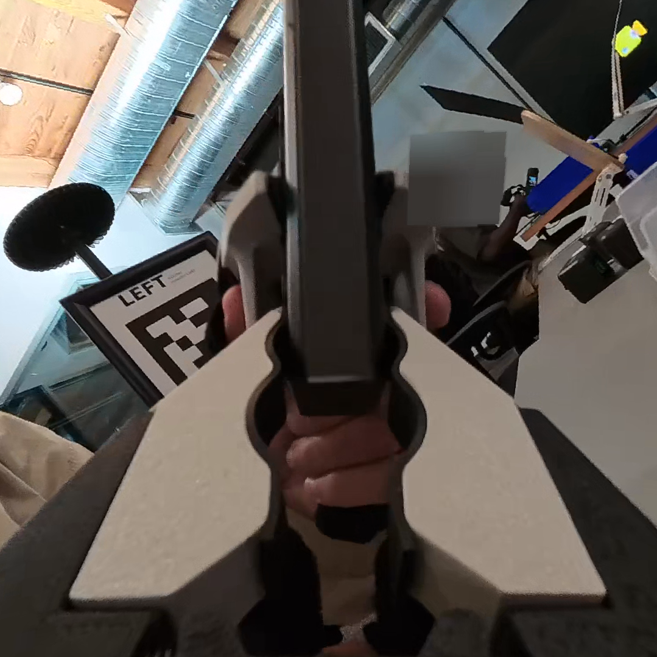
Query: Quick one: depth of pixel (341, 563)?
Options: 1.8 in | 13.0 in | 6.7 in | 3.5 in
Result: 13.0 in
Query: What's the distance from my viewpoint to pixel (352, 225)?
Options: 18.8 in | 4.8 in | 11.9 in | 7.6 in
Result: 4.8 in
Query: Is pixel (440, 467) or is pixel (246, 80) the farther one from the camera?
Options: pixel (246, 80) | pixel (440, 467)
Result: pixel (246, 80)
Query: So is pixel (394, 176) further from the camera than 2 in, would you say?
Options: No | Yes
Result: Yes
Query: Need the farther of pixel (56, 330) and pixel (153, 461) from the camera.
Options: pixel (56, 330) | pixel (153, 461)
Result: pixel (56, 330)
